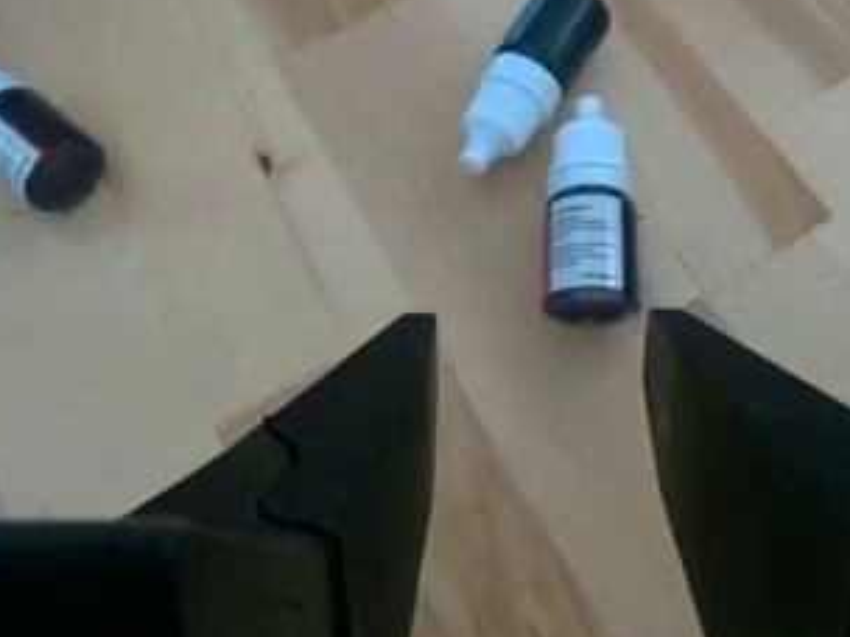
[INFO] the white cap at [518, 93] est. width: 1.5 cm.
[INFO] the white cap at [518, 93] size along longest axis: 2.6 cm.
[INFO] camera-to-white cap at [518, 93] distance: 19.2 cm.
